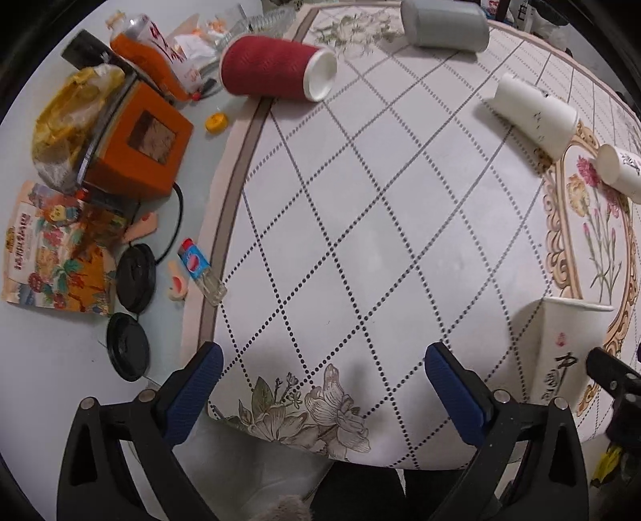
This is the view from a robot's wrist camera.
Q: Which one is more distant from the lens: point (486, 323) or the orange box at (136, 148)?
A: orange box at (136, 148)
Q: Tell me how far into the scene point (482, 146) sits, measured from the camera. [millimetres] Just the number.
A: 181
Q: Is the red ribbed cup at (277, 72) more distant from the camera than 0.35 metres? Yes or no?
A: no
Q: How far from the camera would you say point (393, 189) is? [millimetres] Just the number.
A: 197
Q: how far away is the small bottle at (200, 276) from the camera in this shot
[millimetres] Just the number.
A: 226
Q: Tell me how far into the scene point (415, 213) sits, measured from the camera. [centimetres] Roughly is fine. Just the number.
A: 19
